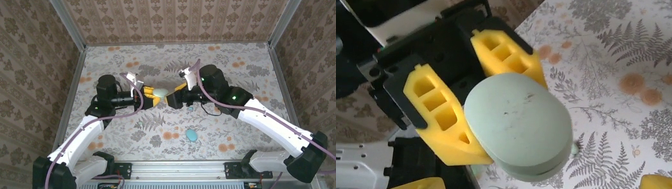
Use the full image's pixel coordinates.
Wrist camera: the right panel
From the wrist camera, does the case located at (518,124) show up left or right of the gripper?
Left
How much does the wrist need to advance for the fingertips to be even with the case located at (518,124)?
24 mm
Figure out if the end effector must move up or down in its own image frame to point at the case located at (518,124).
Up
